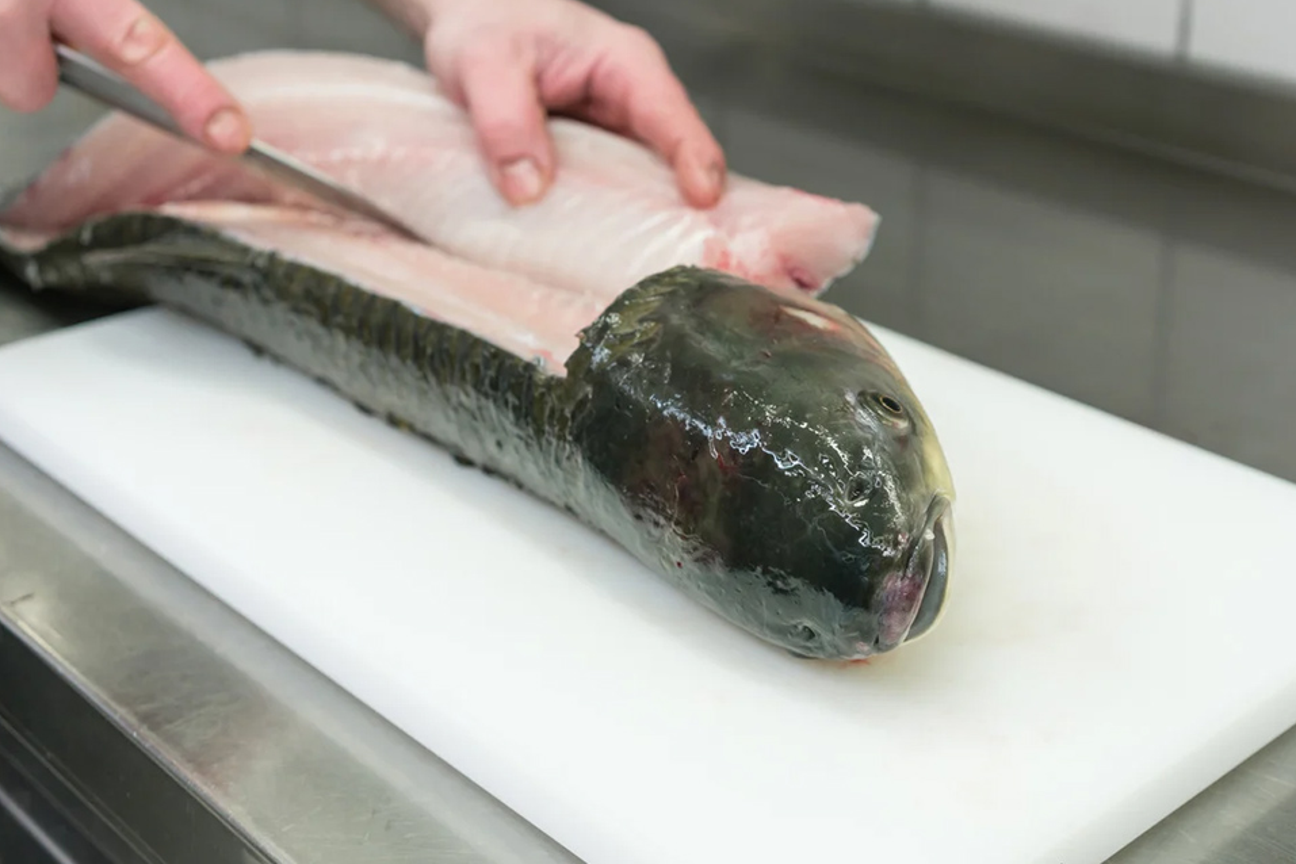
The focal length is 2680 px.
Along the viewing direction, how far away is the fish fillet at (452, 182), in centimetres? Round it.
Close to 120cm.
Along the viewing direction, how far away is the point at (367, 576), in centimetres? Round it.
Close to 101cm.
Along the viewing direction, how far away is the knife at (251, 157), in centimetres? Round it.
Close to 119cm.
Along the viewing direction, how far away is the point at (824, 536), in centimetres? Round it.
Close to 92cm.
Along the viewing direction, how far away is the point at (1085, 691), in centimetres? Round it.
Close to 94cm.
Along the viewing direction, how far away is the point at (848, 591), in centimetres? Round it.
Close to 92cm.
